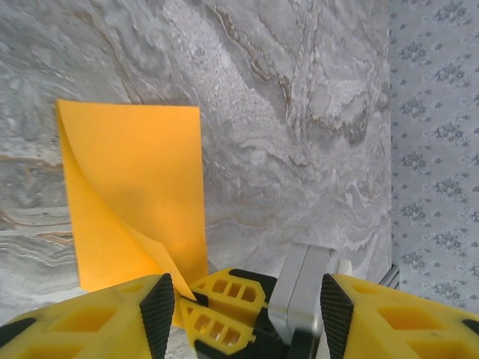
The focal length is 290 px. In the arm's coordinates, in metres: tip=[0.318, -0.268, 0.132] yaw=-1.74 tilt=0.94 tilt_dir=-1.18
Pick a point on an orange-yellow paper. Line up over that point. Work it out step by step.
Orange-yellow paper: at (132, 156)
Going straight down, the gripper lands at: (93, 240)
Error right in the picture: about 0.023 m
Error up in the picture: about 0.051 m
Picture right, in the arm's axes = (cos(yaw), sin(yaw)) = (cos(-1.74), sin(-1.74)) = (-0.168, -0.986)
Picture up, in the arm's axes = (-sin(yaw), cos(yaw)) = (0.986, -0.168)
Move = error right * picture right + error up * picture up = 0.023 * (-0.168, -0.986) + 0.051 * (0.986, -0.168) = (0.046, -0.031) m
New position = tip + move = (0.318, -0.268) + (0.046, -0.031) = (0.364, -0.299) m
Length of the move = sqrt(0.046^2 + (-0.031)^2) = 0.055 m
Lined up before the move (within 0.02 m)? 0.055 >= 0.02, so no
